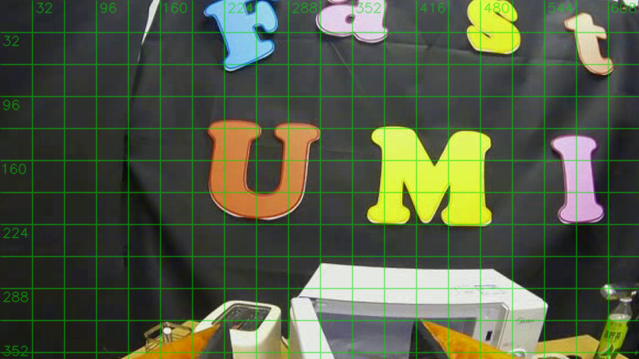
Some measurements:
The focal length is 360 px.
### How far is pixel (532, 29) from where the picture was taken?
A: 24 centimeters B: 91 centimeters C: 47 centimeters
B: 91 centimeters

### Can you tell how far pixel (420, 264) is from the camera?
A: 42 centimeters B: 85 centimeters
B: 85 centimeters

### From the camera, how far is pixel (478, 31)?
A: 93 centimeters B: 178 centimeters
A: 93 centimeters

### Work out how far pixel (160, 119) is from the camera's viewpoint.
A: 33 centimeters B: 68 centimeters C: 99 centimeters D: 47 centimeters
C: 99 centimeters

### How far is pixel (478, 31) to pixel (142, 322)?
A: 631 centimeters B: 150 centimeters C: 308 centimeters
B: 150 centimeters

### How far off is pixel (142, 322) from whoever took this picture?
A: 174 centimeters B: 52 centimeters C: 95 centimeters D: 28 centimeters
C: 95 centimeters

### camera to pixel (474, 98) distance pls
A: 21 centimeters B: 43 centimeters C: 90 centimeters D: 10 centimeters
C: 90 centimeters

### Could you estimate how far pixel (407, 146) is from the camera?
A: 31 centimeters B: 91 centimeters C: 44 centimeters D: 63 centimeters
B: 91 centimeters

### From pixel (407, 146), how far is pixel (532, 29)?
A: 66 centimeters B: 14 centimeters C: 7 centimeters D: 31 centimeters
A: 66 centimeters

